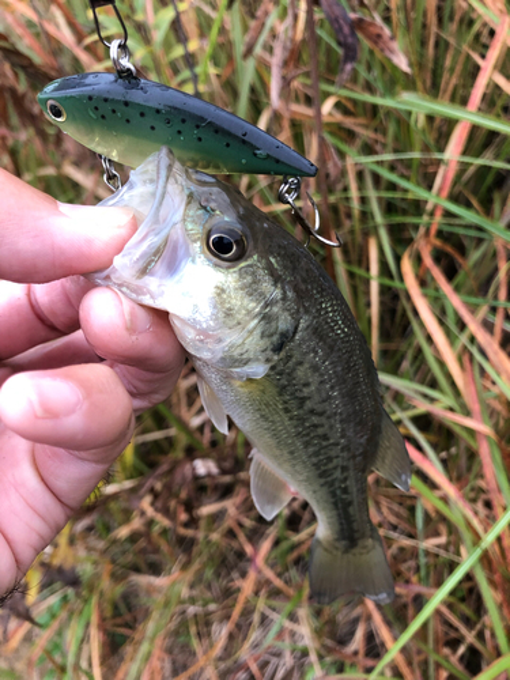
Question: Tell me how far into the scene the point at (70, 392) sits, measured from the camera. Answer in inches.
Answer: 5.7 inches

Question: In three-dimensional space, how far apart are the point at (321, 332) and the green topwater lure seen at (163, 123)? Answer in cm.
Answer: 7.3 centimetres

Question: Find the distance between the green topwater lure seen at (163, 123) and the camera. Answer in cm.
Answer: 14.8 centimetres

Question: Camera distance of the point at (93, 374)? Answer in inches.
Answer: 6.0 inches

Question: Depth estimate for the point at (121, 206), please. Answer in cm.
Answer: 15.4 centimetres

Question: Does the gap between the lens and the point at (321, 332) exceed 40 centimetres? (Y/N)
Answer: N

